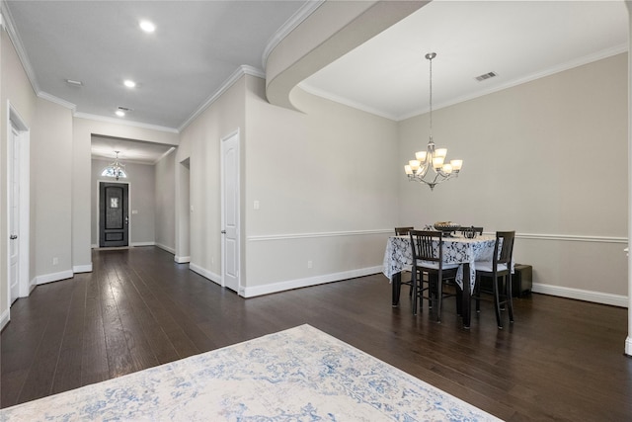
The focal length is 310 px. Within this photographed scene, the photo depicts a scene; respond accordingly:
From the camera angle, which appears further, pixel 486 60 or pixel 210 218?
pixel 210 218

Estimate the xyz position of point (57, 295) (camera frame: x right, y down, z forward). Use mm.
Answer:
(-3629, 1180, 4297)

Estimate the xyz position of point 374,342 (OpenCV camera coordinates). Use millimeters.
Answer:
(523, 1170, 2723)

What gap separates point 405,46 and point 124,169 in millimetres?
10006

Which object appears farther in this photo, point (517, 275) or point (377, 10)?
point (517, 275)

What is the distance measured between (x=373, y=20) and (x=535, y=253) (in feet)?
13.1

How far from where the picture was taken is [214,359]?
2398 mm

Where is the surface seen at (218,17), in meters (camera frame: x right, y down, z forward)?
(-0.97, -1.92, 3.03)

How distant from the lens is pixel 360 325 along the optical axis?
3133 mm

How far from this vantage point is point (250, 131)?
423 centimetres

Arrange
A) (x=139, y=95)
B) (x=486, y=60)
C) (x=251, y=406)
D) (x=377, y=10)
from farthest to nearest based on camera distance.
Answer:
1. (x=139, y=95)
2. (x=486, y=60)
3. (x=377, y=10)
4. (x=251, y=406)

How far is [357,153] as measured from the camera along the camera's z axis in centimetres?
561

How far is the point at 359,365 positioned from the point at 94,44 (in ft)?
14.3

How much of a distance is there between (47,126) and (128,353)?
15.3 feet

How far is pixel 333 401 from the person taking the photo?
6.08 ft

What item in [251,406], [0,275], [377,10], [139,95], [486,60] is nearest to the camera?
[251,406]

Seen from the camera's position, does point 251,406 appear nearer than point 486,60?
Yes

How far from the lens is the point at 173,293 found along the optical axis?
4.41m

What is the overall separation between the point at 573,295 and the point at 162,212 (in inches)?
393

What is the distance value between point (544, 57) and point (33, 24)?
5.90 m

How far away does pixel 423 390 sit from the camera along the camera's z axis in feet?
6.42

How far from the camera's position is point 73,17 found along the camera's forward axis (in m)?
3.02

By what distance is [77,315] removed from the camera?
3424 mm
